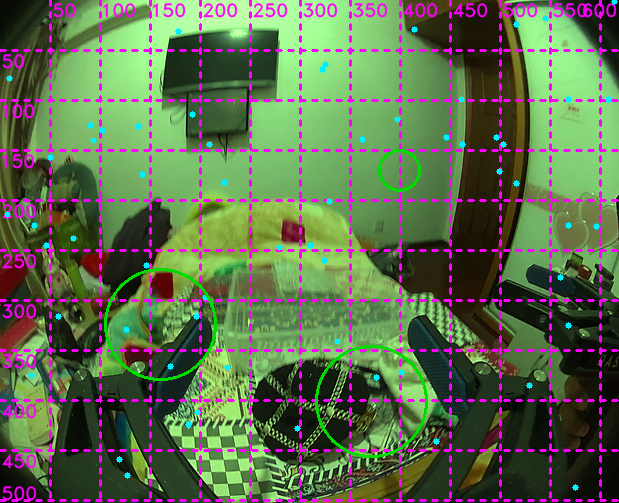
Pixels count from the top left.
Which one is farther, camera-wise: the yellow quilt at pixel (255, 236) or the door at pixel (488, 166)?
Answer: door
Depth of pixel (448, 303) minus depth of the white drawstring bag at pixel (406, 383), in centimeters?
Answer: 116.2
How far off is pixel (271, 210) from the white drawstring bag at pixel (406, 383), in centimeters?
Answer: 72.9
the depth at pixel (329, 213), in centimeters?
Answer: 95.4
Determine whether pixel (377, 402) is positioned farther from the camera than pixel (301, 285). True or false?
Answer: False.
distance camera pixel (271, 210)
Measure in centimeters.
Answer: 83.6
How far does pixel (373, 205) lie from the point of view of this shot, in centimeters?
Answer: 183.3
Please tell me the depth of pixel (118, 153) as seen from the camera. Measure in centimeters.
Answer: 111.8
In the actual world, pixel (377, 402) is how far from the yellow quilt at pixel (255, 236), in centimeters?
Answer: 64.3
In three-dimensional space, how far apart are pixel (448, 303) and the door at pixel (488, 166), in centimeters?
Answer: 121.9
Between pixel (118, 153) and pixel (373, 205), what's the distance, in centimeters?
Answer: 196.7
